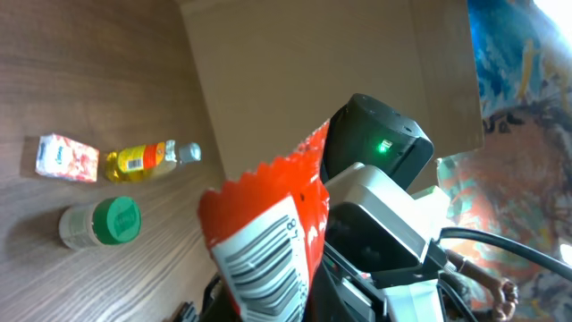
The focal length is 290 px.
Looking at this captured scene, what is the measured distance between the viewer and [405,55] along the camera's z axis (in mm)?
814

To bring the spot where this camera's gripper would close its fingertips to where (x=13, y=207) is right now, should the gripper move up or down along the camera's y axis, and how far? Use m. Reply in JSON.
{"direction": "down", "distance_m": 0.022}

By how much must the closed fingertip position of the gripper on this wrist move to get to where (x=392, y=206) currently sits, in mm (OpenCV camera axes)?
(45, -15, 25)

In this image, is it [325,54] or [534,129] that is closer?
[325,54]

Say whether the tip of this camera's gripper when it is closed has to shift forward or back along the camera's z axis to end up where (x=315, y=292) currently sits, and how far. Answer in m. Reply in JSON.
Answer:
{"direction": "back", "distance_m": 0.028}

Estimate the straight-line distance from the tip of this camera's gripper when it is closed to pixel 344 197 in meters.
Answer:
0.048

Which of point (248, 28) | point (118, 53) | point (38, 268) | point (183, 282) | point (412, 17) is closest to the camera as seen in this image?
point (38, 268)

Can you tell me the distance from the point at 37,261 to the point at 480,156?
2457mm

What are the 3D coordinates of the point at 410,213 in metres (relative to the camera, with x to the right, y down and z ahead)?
(0.052, 0.022, 0.121)

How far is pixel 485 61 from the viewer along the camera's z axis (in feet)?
6.385

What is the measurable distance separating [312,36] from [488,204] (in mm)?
2074

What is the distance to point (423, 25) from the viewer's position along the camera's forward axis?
78.8cm

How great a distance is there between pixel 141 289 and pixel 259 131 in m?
0.552

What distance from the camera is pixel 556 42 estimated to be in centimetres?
182.1

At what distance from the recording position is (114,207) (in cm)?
39.0

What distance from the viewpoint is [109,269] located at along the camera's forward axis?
457mm

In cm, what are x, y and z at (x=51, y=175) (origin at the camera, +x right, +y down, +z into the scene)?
(-31.8, 1.9, 38.8)

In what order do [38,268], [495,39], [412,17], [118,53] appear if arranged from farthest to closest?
[495,39], [412,17], [118,53], [38,268]

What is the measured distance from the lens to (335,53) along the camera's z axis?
842mm

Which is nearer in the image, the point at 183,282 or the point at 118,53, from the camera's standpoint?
the point at 118,53

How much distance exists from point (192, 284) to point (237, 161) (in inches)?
16.16

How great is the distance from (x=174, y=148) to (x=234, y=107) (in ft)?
1.546

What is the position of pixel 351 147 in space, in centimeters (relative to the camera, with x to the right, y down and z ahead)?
(4.5, -1.0, 19.8)

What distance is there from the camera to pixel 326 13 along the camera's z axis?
2.691 ft

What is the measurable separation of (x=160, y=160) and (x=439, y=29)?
0.783 meters

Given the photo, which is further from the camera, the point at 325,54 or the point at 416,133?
the point at 325,54

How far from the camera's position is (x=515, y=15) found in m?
1.835
